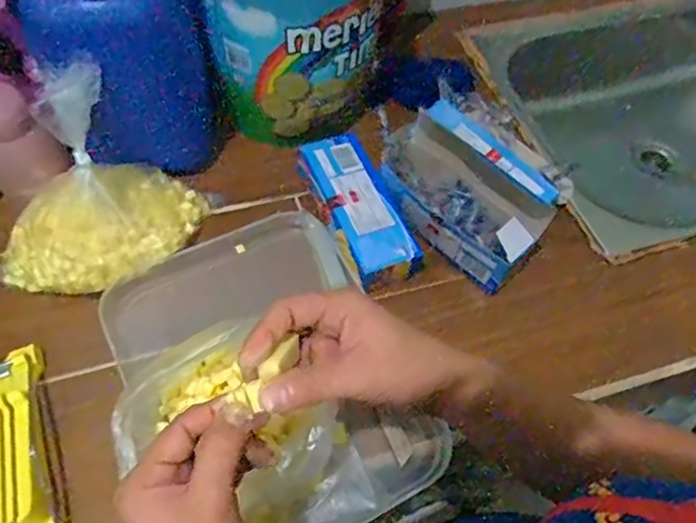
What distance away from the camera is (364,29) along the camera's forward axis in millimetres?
569

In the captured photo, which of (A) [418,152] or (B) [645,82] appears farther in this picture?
(B) [645,82]

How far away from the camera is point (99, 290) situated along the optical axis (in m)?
0.53

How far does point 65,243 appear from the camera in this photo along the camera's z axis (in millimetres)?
507

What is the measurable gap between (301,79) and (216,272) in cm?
22.6

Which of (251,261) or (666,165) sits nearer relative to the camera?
(251,261)

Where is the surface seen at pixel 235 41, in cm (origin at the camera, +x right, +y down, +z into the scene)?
(-11.4, -22.4, 55.5)

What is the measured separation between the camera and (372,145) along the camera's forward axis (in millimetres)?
611

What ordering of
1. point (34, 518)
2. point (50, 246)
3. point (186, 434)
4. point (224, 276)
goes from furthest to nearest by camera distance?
point (224, 276) > point (50, 246) > point (34, 518) > point (186, 434)

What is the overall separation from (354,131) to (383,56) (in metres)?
0.09

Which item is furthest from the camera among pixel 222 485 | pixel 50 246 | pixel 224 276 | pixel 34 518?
pixel 224 276

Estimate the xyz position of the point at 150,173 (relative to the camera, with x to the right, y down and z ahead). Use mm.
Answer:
(-208, -93, 578)

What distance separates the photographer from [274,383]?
304 mm

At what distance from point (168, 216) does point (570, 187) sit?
18.30 inches

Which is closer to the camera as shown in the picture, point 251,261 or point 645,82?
point 251,261

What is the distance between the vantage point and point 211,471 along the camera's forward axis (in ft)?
0.89

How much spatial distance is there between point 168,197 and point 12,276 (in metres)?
0.17

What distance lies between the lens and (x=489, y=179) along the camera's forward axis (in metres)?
0.55

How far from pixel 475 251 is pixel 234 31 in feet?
1.07

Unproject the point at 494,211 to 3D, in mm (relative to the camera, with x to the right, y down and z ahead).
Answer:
(152, -52, 571)

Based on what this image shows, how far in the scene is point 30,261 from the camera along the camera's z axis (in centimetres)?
52.3

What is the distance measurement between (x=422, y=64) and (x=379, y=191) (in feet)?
0.58

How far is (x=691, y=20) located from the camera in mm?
1011
